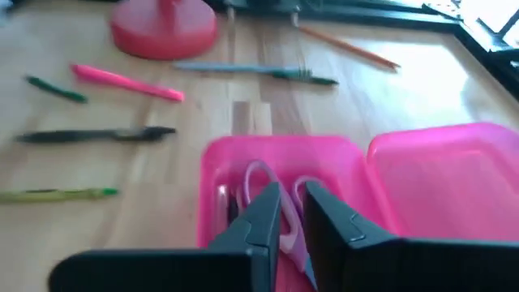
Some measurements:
How far must you still advance to be level with the orange pencil (mm)? Return JSON.
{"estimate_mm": 361}
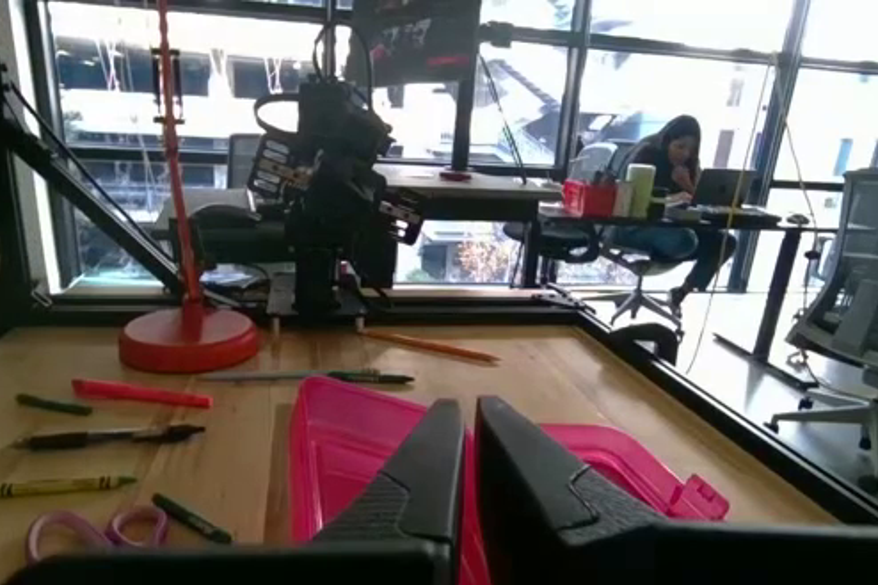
How far must you still advance to be level with the scissors (mm)? Return JSON.
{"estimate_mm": 198}
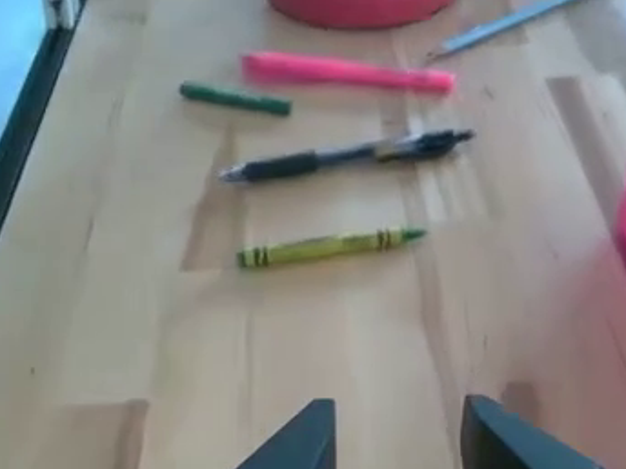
How far must you still advance to be level with the slim green paper-wrapped crayon seen at (197, 91) (mm)? Return JSON.
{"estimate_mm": 293}
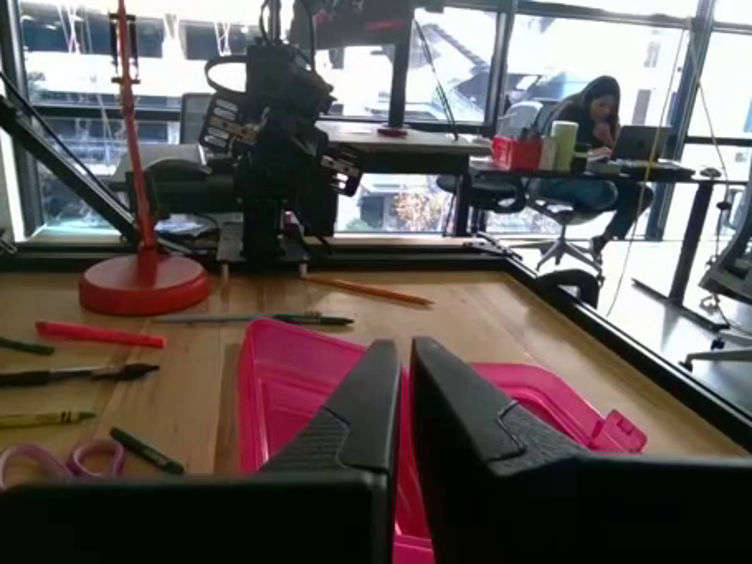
How far must you still advance to be level with the scissors (mm)? Return JSON.
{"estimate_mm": 186}
